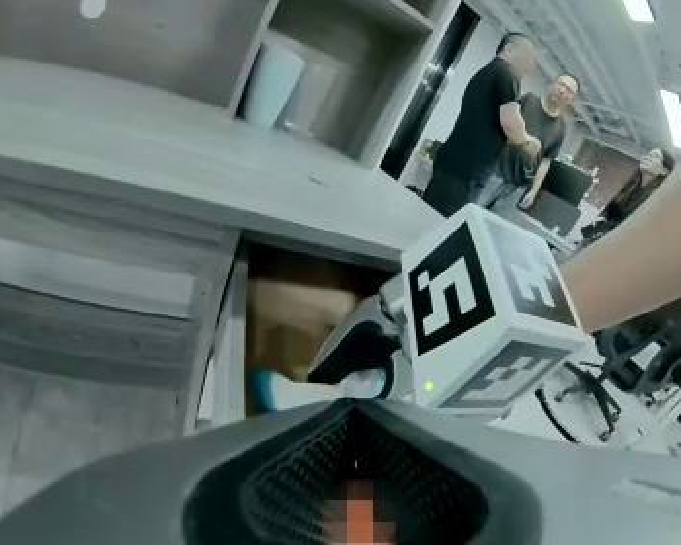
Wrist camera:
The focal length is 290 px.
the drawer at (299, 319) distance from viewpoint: 31 cm
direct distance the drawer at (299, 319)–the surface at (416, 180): 349 cm
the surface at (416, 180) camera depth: 345 cm
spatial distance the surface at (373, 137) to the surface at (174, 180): 45 cm
